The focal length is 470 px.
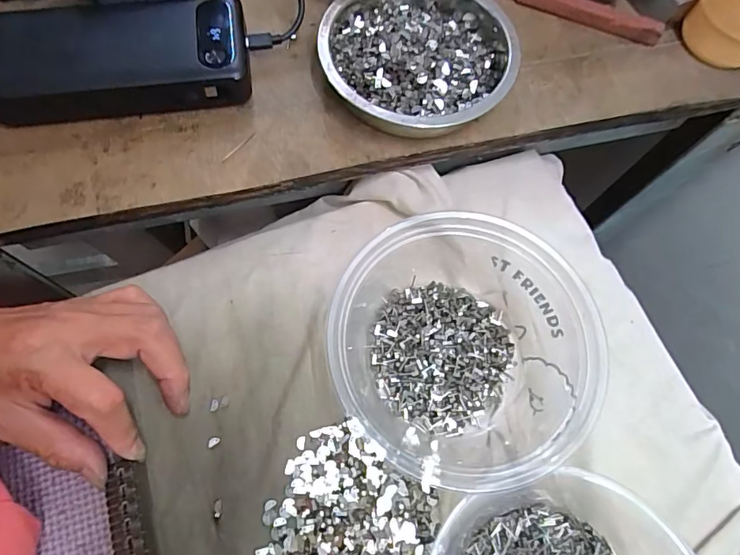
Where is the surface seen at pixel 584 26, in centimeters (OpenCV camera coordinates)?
(15.3, -18.0, 34.1)

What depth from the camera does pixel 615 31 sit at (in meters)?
0.34

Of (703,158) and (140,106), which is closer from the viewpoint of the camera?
(140,106)

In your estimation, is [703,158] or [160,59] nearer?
[160,59]

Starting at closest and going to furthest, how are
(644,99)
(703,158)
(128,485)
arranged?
(128,485), (644,99), (703,158)

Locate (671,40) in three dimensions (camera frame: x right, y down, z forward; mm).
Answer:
(215, -169, 342)

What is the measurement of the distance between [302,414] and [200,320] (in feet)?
0.28

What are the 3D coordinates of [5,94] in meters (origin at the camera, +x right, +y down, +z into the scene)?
(-0.216, -0.108, 0.269)

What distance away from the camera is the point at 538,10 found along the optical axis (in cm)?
33.8

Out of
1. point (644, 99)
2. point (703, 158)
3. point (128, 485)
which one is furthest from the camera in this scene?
point (703, 158)

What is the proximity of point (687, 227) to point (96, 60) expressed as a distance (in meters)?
0.56

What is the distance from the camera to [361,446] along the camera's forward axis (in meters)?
0.26

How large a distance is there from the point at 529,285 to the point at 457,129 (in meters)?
0.11

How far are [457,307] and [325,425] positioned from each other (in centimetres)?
10.5

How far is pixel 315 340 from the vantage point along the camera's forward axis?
27.2 cm

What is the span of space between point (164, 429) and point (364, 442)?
10.9cm

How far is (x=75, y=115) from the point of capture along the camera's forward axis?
283 millimetres

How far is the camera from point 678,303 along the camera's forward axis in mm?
524

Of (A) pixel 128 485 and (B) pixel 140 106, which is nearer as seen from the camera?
(A) pixel 128 485

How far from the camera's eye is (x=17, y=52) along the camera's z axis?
0.28 metres

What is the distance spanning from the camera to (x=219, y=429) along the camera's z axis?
10.01 inches

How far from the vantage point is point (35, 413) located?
8.78 inches

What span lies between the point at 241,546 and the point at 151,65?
27.8cm
